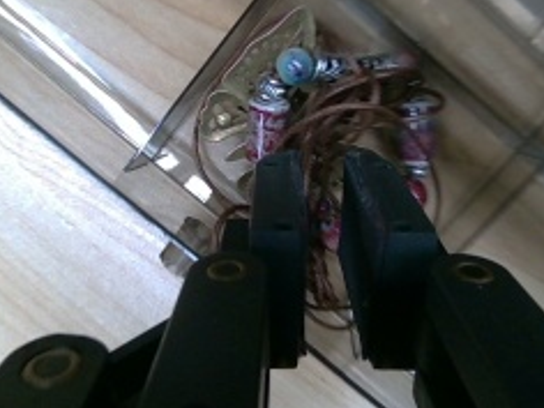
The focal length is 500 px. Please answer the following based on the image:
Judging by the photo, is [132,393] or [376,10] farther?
[376,10]

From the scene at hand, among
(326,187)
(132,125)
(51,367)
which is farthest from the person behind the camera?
(132,125)

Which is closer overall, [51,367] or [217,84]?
[51,367]

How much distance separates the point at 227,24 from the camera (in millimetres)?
127

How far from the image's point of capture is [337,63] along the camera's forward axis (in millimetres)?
102

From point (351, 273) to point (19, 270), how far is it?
103 millimetres

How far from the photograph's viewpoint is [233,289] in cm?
6.8

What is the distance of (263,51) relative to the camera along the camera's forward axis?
12.4 centimetres

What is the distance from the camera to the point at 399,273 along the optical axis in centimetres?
7.6

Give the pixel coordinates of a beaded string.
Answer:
(335, 107)

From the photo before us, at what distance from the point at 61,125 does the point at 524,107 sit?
0.12 meters

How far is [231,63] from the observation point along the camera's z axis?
0.13 metres

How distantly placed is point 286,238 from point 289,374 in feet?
0.27

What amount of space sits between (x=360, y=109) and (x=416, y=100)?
0.03 meters

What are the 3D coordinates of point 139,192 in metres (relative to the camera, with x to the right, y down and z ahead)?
(-0.036, -0.003, 0.139)

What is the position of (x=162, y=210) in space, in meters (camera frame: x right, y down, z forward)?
(-0.030, 0.002, 0.139)

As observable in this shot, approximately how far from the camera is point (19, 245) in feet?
0.47

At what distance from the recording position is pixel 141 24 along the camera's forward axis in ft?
0.42
